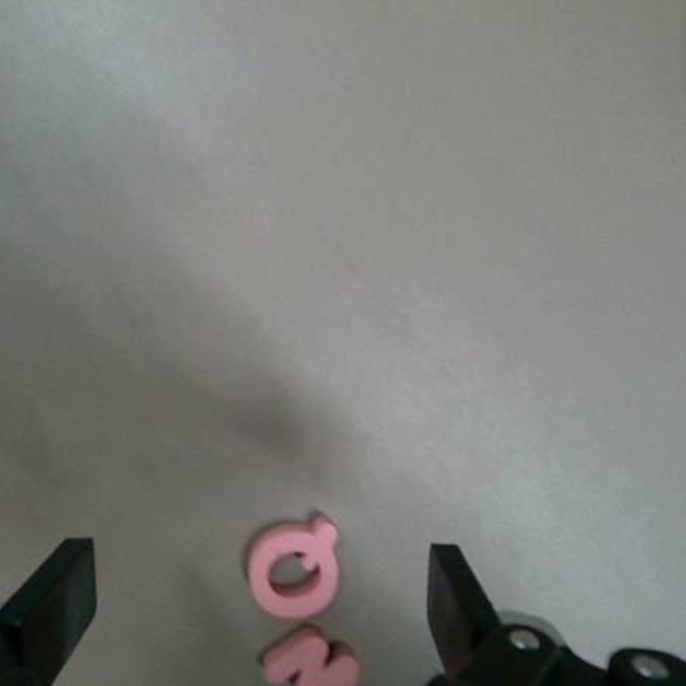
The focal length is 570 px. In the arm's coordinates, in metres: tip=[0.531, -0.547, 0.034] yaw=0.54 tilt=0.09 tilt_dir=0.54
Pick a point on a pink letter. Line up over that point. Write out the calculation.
Pink letter: at (312, 541)
Where the gripper would land: (260, 521)
Error right in the picture ~ 0.018 m
Error up in the picture ~ -0.005 m
Picture right, in the arm's axes = (cos(yaw), sin(yaw)) = (cos(0.54), sin(0.54)) = (0.858, 0.514)
Picture up, in the arm's axes = (-sin(yaw), cos(yaw)) = (-0.514, 0.858)
Move = error right * picture right + error up * picture up = 0.018 * (0.858, 0.514) + (-0.005) * (-0.514, 0.858) = (0.018, 0.005) m
New position = tip + move = (0.531, -0.547) + (0.018, 0.005) = (0.549, -0.542) m
Length of the move = sqrt(0.018**2 + 0.005**2) = 0.019 m
Lined up before moving (within 0.02 m)? 0.019 < 0.02, so yes
